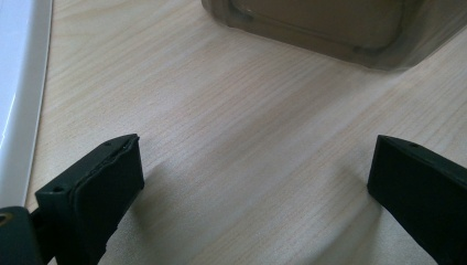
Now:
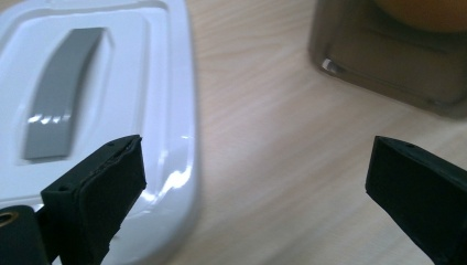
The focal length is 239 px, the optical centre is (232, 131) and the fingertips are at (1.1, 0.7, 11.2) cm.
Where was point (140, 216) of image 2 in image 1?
out of view
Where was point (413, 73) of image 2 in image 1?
[339, 14]
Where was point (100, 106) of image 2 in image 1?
out of view
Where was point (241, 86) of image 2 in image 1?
[110, 53]
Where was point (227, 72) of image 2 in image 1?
[93, 35]
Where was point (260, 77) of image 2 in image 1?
[138, 38]
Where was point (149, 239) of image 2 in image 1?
out of view
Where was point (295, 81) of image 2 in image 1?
[185, 38]
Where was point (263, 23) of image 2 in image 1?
out of view
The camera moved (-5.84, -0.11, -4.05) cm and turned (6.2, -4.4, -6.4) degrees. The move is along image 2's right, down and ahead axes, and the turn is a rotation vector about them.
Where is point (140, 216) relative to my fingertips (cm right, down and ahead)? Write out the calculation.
Same point in image 1: out of view, so can't triangulate
Depth by eye ≈ 12.7 cm
Right of the camera = (x − centre x) × depth ÷ focal length = (140 − 232) × 12.7 ÷ 239 = -4.9 cm
Down from the camera = (y − centre y) × depth ÷ focal length = (216 − 131) × 12.7 ÷ 239 = 4.5 cm
Offset = (right, down, depth) − fingertips = (-4.9, 4.5, 12.7) − (1.1, 0.7, 11.2) = (-6.0, 3.8, 1.5) cm
Would the fingertips close on that exact spot? no
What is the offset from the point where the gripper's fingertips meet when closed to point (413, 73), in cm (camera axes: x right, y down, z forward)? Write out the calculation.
Same point in image 1: (339, 14)
Lens distortion: small
With the camera's turn undone = (339, 14) rotated by (-6.2, 4.4, 6.4) degrees = (368, 54)
Parallax in x = 368 − 413 = -45 px
Pixels from centre = 368 − 232 = 136 px
Depth = (focal length × move right − pixels from centre × move ahead) ÷ parallax = (239 × (-5.84) − 136 × (-4.05)) ÷ (-45) = (-1395.76 − (-550.8)) ÷ (-45) = -844.96 ÷ (-45) = 18.8 cm
Right of the camera ≈ 14.4 cm
Down from the camera ≈ -4.7 cm
Offset = (right, down, depth) − fingertips = (14.4, -4.7, 18.8) − (1.1, 0.7, 11.2) = (13.3, -5.4, 7.6) cm
Would the fingertips close on that exact spot? no
